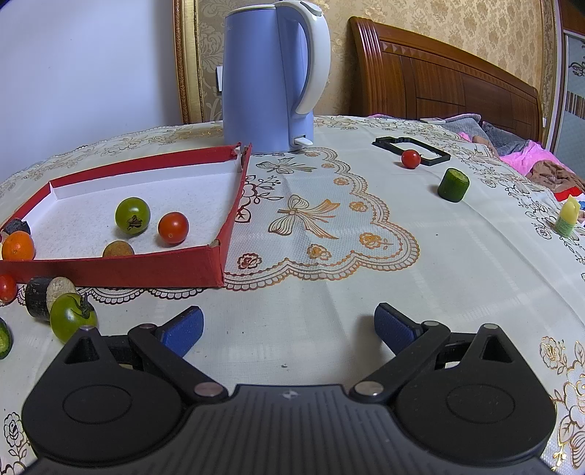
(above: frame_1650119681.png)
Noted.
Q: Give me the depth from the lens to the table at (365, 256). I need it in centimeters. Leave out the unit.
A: 20.3
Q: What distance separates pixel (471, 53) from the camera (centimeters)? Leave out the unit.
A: 97.9
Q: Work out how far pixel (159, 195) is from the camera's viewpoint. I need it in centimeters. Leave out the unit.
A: 28.5
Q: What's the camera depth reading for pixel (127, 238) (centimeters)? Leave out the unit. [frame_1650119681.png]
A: 22.6
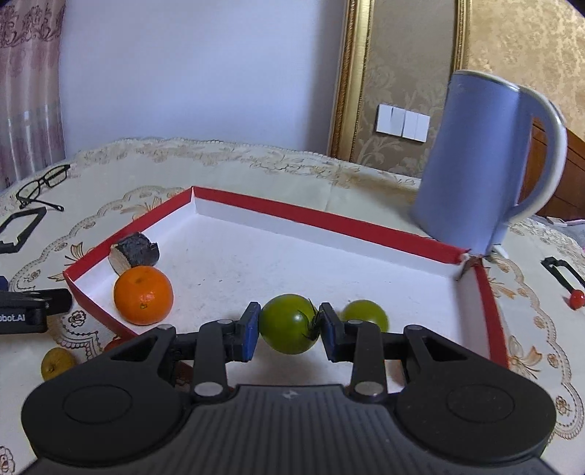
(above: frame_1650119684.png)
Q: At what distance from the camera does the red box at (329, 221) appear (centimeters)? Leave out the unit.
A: 27.0
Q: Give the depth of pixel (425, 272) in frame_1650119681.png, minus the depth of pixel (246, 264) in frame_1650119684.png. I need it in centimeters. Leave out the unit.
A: -5.8
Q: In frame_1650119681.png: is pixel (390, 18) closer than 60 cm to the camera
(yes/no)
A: No
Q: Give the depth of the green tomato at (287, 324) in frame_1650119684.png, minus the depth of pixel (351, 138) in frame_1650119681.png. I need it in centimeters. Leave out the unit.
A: -33.3
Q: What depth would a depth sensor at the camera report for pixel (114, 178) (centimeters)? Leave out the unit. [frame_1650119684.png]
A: 40.8
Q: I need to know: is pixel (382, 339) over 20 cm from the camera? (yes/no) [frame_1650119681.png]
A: No
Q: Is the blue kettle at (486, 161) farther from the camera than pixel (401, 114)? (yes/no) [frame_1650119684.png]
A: No
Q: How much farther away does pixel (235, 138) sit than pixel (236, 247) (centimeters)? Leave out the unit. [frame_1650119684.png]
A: 63.3
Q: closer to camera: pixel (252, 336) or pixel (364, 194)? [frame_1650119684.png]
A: pixel (252, 336)
